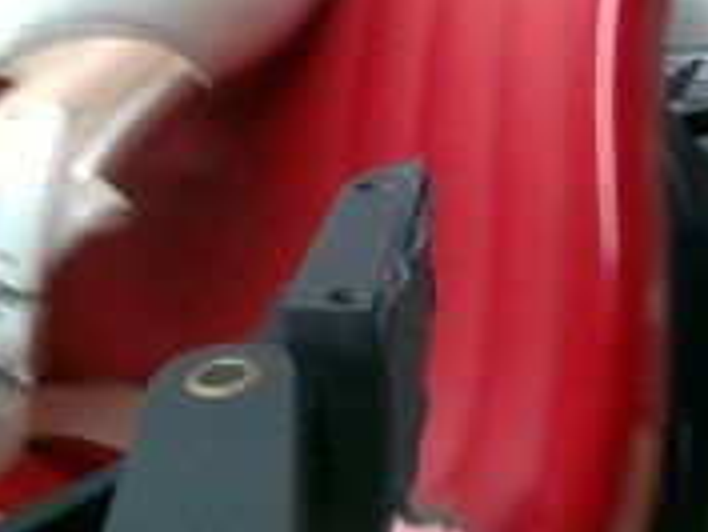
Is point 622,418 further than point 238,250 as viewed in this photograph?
No

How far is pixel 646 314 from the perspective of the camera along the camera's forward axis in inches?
5.60

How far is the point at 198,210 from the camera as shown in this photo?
0.220 meters

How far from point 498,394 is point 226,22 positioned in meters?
0.094

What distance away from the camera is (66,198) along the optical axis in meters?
0.153

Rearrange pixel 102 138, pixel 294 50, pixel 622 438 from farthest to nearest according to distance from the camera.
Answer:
pixel 294 50 → pixel 102 138 → pixel 622 438

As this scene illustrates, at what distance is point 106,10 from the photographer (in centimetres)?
16.5

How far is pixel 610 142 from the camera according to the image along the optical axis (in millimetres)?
147

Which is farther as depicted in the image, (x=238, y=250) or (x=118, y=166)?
(x=238, y=250)

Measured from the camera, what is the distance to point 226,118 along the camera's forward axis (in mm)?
219

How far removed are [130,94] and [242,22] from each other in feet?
0.096

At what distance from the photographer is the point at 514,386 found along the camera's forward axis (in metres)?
0.152

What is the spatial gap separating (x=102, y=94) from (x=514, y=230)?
0.081 m

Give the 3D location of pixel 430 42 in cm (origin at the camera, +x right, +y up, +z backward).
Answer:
(1.7, 4.9, -18.5)

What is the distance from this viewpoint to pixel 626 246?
143 mm

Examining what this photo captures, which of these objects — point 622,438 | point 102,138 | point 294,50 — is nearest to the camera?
point 622,438

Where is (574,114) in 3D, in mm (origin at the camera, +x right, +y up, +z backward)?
(40, 28, -153)

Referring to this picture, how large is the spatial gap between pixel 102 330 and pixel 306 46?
85 mm

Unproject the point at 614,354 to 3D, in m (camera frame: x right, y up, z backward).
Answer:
(0.043, -0.015, -0.140)

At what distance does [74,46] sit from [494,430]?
105mm

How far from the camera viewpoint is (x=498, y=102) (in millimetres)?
169

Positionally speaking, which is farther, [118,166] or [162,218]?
[162,218]

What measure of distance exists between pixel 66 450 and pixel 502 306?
0.106 m
